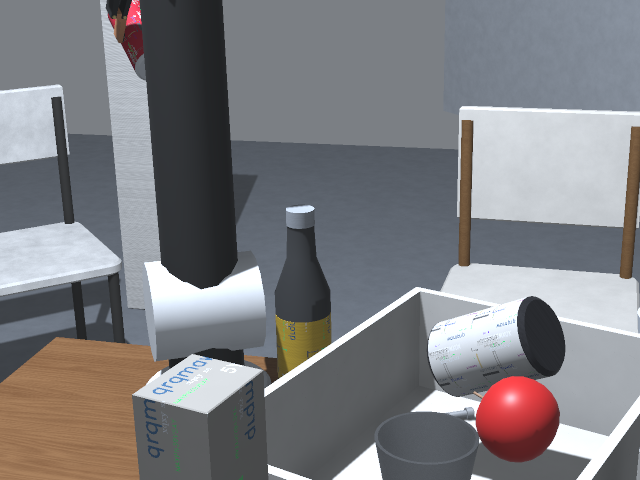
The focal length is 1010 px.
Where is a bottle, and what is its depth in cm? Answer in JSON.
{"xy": [301, 295], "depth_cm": 105.8}
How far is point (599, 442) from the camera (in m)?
1.038
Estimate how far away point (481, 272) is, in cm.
242.8
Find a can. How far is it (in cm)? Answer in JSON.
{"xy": [496, 346], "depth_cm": 90.4}
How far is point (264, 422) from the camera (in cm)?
75.1
